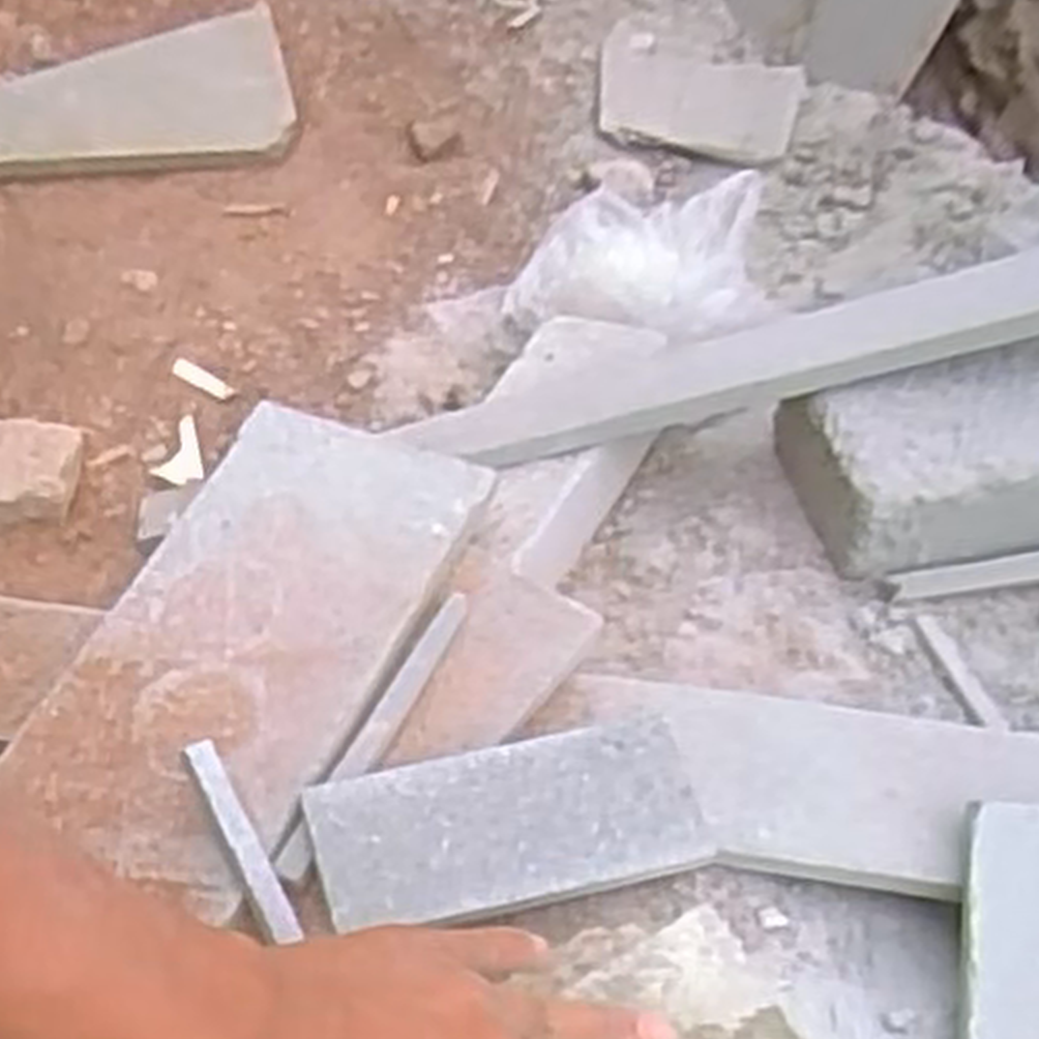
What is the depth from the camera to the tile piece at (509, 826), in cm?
56.1
